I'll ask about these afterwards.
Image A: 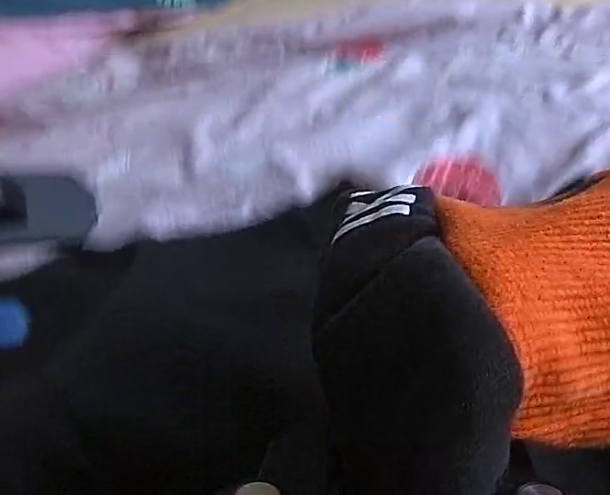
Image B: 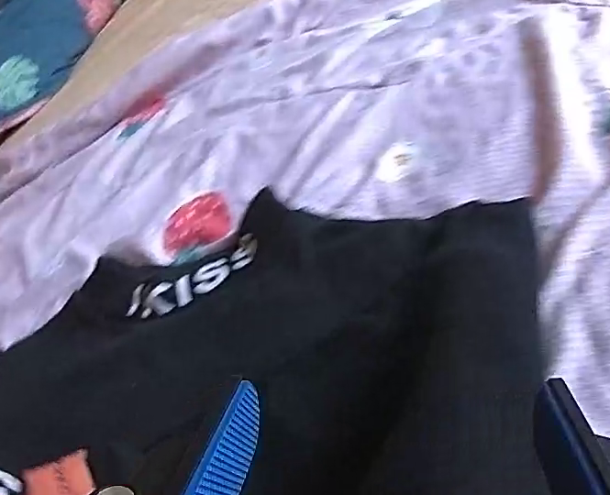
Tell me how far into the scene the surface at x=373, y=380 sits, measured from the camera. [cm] About 22.3 cm from the camera.
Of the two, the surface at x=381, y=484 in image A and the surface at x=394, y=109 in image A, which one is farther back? Farther: the surface at x=394, y=109 in image A
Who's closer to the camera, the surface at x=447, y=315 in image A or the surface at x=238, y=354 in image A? That's the surface at x=447, y=315 in image A.
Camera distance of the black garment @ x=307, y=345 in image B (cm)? Somewhere near 25.3 cm.
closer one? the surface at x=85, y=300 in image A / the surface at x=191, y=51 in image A The surface at x=85, y=300 in image A is the nearer one.
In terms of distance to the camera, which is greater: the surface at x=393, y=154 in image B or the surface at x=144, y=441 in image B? The more distant is the surface at x=393, y=154 in image B.
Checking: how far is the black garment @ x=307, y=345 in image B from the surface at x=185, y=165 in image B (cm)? It's about 24.7 cm.
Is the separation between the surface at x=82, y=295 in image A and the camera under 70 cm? yes
